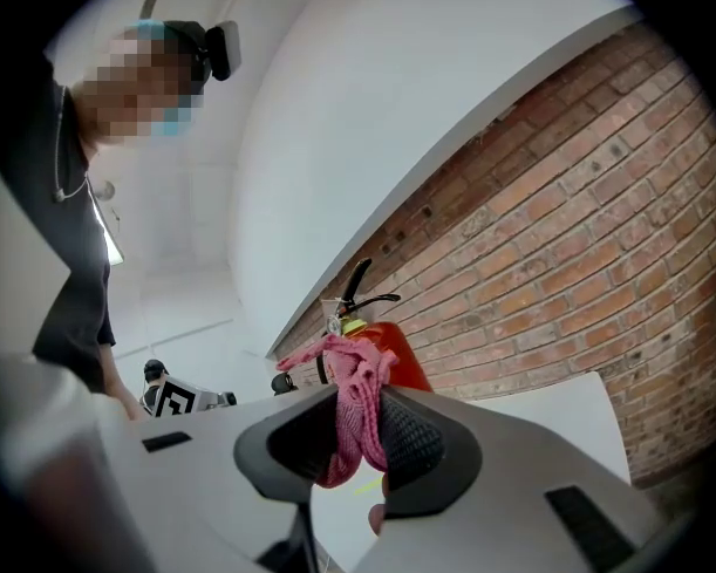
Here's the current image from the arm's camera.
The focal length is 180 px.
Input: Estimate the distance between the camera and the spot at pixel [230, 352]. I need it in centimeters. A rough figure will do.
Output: 189
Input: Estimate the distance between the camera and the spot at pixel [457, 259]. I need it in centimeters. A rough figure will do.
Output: 47
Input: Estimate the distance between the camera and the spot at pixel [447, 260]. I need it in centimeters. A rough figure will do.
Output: 50
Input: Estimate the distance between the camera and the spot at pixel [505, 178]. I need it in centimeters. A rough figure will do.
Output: 33
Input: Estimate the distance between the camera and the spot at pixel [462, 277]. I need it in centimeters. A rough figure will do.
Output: 47
